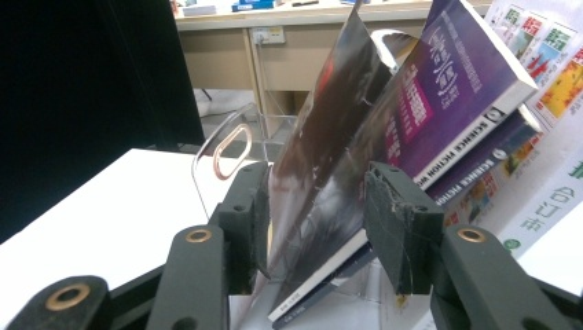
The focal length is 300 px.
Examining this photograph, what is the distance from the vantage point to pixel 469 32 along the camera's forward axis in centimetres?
16.1

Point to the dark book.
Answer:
(323, 171)

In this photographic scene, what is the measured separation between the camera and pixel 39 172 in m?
1.18

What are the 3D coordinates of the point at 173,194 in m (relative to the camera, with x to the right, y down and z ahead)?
(-0.185, 0.046, 0.472)

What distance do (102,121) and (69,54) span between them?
1.014 ft

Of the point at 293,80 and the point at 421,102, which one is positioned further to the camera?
the point at 293,80

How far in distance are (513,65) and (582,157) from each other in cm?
4.6

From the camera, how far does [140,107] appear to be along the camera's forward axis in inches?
59.36

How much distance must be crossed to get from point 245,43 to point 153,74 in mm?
493

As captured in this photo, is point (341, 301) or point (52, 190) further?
point (52, 190)

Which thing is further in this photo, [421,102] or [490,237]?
[421,102]

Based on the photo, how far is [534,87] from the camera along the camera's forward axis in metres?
0.10

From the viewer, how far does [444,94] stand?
0.15 metres

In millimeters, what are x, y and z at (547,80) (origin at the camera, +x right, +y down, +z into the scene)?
(127, -42, 147)

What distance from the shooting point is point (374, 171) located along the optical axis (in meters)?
0.10

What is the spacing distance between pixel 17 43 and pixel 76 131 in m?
0.37

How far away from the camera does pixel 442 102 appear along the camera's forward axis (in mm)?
152

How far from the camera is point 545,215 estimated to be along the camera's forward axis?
0.435 ft
